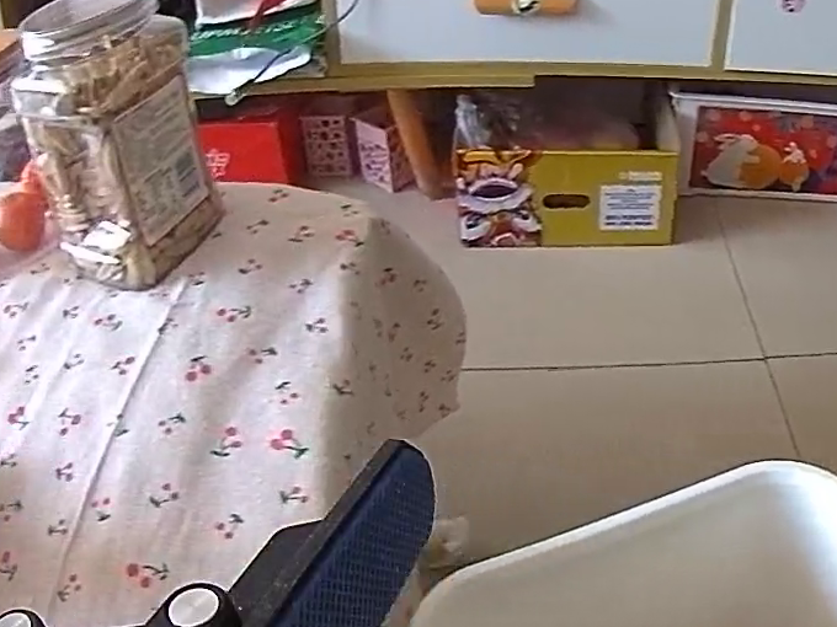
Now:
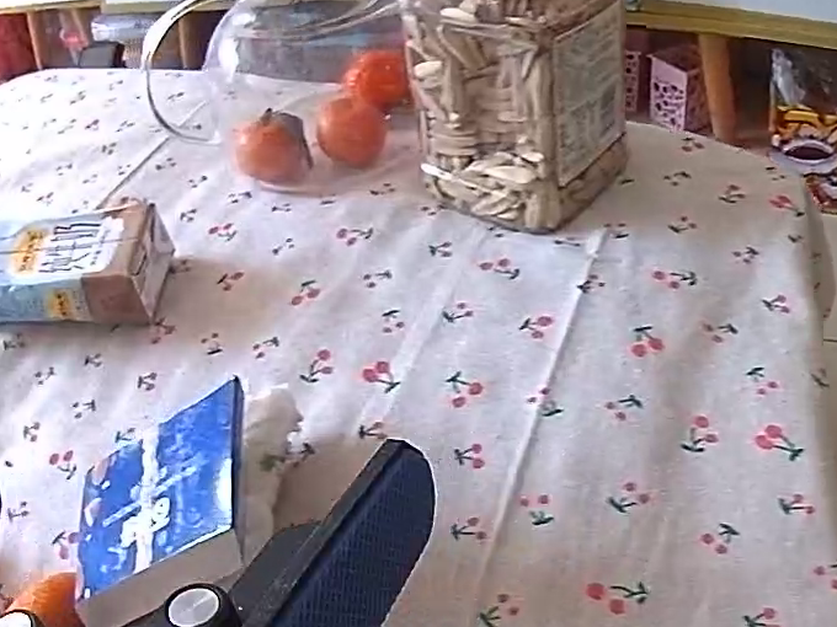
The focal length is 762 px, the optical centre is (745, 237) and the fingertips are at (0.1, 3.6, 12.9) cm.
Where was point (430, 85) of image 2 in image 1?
[47, 173]
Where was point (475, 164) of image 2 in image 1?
[89, 236]
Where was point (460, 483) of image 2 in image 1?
[57, 494]
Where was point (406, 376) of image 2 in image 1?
[34, 416]
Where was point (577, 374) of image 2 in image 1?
[143, 400]
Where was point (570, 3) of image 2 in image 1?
[128, 87]
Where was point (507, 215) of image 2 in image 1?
[117, 277]
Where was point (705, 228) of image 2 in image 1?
[269, 266]
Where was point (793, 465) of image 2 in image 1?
[297, 462]
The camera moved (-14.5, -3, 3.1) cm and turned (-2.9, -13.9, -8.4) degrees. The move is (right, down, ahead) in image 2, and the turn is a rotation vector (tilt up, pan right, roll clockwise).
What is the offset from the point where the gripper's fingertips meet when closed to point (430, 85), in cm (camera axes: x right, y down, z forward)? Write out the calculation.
Match in image 1: (47, 173)
Lens distortion: too large to triangulate
Estimated depth: about 32.7 cm
Right of the camera: about -14.6 cm
Down from the camera: about -7.1 cm
From the fingertips = (right, down, depth) - fingertips = (-14.6, -7.1, 32.7) - (0.1, 3.6, 12.9) = (-14.7, -10.7, 19.8) cm
Between the fingers? no
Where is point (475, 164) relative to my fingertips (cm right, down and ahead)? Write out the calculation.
Match in image 1: (89, 236)
Lens distortion: too large to triangulate
Estimated depth: about 34.6 cm
Right of the camera: about -12.8 cm
Down from the camera: about -3.5 cm
From the fingertips = (right, down, depth) - fingertips = (-12.8, -3.5, 34.6) - (0.1, 3.6, 12.9) = (-12.9, -7.1, 21.7) cm
Between the fingers? no
